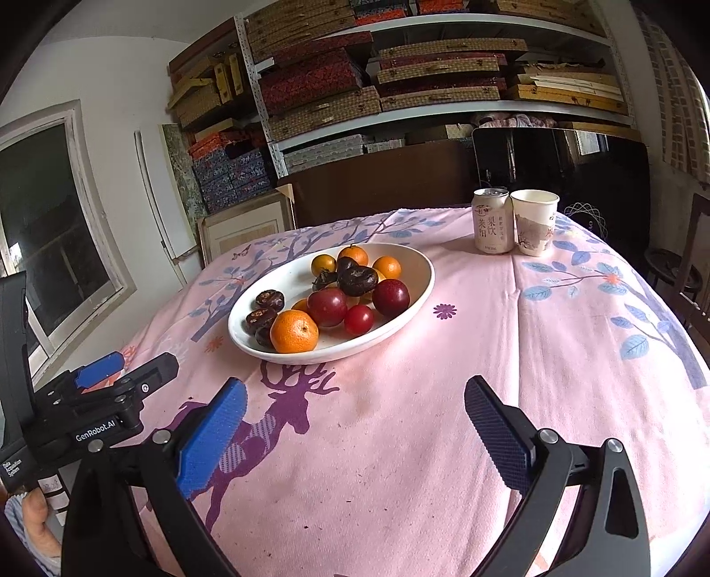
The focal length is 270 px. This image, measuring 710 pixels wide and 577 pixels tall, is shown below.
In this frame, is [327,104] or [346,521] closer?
[346,521]

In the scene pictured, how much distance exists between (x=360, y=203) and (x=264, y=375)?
1070 millimetres

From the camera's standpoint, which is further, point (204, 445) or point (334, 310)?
point (334, 310)

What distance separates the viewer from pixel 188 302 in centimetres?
47.7

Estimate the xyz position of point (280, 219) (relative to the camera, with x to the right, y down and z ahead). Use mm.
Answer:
(-376, -407, 1254)

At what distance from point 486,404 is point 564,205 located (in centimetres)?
123.1

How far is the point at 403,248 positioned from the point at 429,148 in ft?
2.901

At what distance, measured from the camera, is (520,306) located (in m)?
0.255

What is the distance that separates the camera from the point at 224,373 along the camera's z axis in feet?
0.926

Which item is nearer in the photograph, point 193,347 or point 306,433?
point 306,433

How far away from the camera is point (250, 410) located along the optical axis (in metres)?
0.229

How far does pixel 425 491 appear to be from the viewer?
5.37 inches

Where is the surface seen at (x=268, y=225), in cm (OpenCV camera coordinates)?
(-44.3, -38.7, 128.1)

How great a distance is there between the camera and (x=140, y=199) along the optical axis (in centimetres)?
103.0

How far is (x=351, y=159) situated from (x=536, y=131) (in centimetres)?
82.5

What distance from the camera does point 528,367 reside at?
0.191 meters

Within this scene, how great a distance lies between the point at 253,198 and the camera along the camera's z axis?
1.251m
